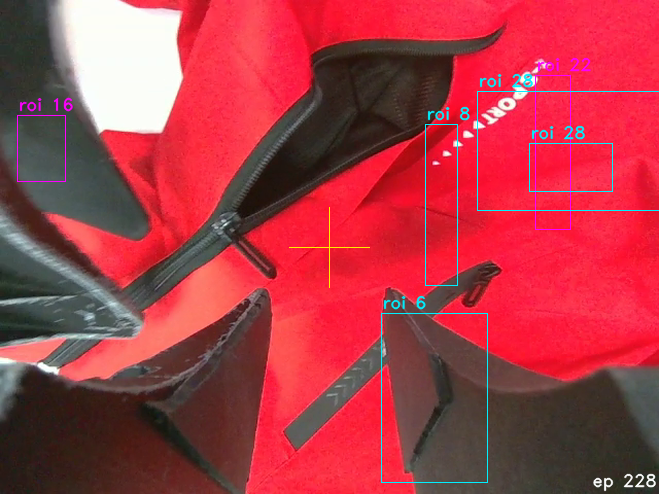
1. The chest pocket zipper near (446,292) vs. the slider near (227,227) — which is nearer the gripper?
That's the slider.
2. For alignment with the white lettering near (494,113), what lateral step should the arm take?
Around 9.5 centimeters right.
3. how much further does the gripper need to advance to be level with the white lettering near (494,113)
12.5 centimeters forward.
